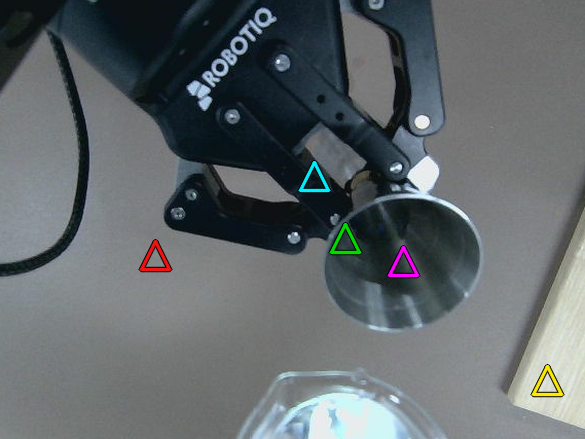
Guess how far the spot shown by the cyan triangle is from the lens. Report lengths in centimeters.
19.0 centimeters
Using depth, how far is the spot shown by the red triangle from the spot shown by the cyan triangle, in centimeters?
30.3 centimeters
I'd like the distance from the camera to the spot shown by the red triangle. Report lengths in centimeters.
45.4 centimeters
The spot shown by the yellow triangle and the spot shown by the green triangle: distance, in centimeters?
32.2 centimeters
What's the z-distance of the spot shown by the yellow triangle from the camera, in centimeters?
40.2 centimeters
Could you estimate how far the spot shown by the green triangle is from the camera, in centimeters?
18.0 centimeters
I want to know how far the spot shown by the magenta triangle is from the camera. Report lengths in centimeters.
17.8 centimeters
